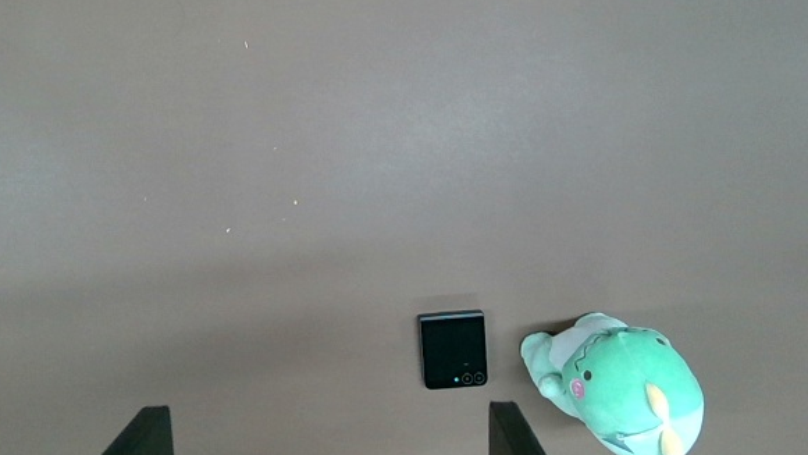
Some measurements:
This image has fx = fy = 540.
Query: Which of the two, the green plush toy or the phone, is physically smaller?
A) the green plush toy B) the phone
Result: B) the phone
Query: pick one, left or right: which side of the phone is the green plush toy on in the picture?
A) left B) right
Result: B) right
